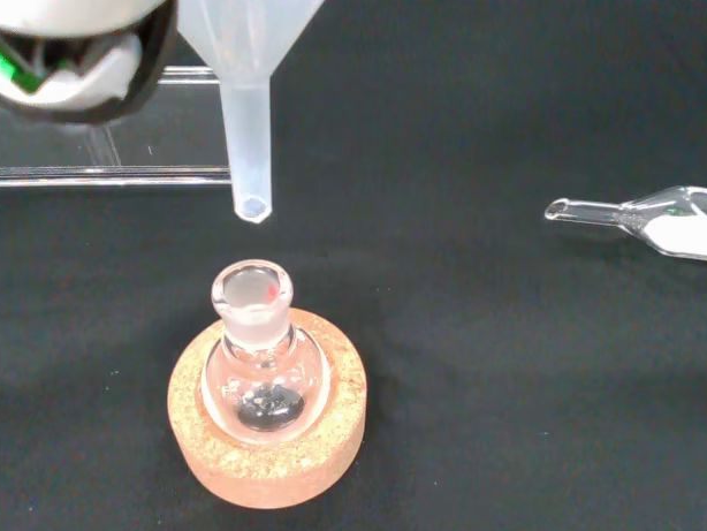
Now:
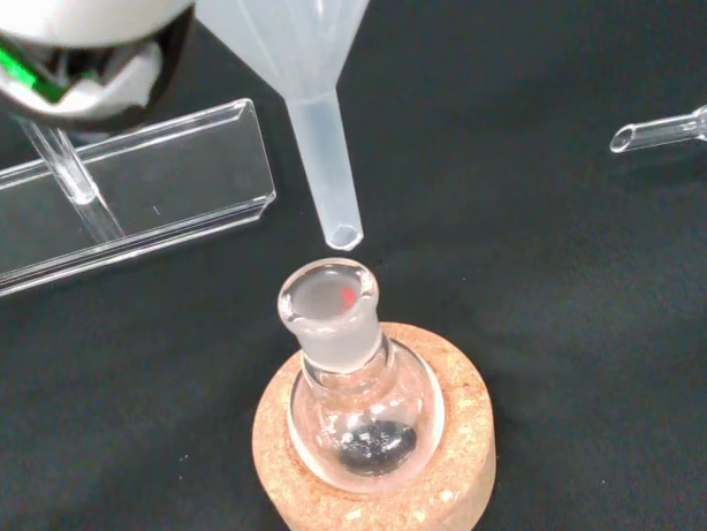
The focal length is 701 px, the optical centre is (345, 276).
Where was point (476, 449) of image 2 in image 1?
[340, 433]
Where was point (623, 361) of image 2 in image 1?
[487, 393]
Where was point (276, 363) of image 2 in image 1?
[209, 319]
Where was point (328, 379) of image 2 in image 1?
[239, 351]
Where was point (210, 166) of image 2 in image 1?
[207, 122]
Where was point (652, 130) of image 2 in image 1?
[582, 209]
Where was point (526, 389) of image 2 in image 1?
[405, 395]
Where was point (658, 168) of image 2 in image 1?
[578, 241]
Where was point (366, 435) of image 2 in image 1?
[259, 400]
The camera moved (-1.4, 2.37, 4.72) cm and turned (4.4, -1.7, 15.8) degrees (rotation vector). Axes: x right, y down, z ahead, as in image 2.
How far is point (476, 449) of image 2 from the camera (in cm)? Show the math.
Same point in image 1: (340, 433)
Lens distortion: small
Without the rotation = (340, 433) rotated by (-4.4, 1.7, -15.8) degrees = (412, 483)
Disparity in x = 412 − 476 = -64 px
Pixels from centre = 412 − 345 = 67 px
Depth = (focal length × move right − pixels from centre × move ahead) ÷ disparity = (701 × (-1.4) − 67 × 4.72) ÷ (-64) = (-981.4 − 316.24) ÷ (-64) = -1297.64 ÷ (-64) = 20.3 cm
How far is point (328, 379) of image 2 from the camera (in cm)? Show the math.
Same point in image 1: (239, 351)
Lens distortion: small
Without the rotation = (239, 351) rotated by (-4.4, 1.7, -15.8) degrees = (291, 429)
Disparity in y = 429 − 379 = 50 px
Pixels from centre = 429 − 276 = 153 px
Depth = (focal length × move down − pixels from centre × move ahead) ÷ disparity = (701 × 2.37 − 153 × 4.72) ÷ 50 = (1661.37 − 722.16) ÷ 50 = 939.21 ÷ 50 = 18.8 cm
